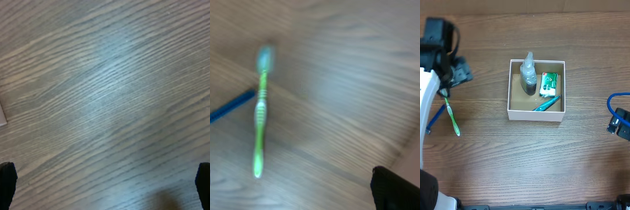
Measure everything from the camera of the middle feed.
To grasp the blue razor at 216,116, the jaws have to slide left.
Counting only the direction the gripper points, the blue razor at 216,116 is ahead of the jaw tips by 16.1 cm.
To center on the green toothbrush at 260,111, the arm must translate left.
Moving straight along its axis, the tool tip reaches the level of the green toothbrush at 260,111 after 16.8 cm.
